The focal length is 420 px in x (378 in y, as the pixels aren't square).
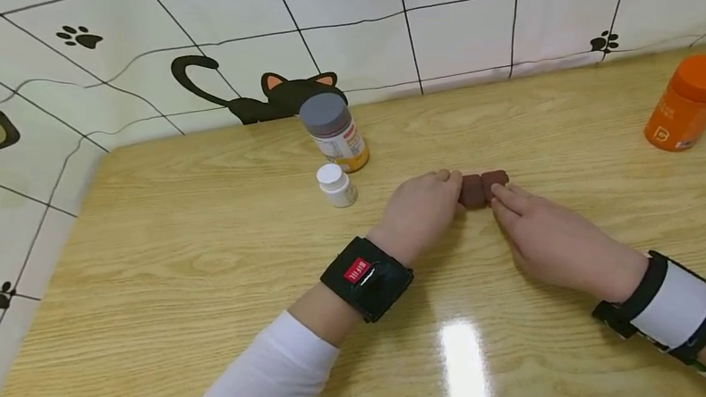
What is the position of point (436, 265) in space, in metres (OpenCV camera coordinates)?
(0.086, 0.076, 0.438)

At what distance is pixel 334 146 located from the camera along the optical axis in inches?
18.83

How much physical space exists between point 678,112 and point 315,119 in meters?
0.367

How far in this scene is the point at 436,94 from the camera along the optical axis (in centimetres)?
56.4

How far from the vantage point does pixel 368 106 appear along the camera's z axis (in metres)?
0.593

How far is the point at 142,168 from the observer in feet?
2.087

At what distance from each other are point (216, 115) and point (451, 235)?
0.381m

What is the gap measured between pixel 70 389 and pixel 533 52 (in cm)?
64.8

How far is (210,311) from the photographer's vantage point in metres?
0.487

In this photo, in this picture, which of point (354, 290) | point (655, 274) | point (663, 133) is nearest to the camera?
point (655, 274)

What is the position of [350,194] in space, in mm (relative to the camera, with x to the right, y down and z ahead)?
(-2, -5, 498)

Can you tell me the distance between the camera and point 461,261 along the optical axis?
0.433 metres

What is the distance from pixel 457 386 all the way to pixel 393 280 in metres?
0.122

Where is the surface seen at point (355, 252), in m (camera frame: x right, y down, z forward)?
(0.003, 0.051, 0.373)

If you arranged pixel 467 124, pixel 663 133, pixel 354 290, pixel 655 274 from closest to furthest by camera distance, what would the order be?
pixel 655 274 < pixel 354 290 < pixel 663 133 < pixel 467 124

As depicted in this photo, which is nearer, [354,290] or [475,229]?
[354,290]

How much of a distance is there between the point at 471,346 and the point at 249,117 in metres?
0.440

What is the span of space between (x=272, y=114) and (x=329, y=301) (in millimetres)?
352

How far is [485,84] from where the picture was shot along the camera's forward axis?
545mm

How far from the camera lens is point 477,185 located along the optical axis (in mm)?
451

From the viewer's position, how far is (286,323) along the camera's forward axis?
1.146 ft

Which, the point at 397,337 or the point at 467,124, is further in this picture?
the point at 467,124
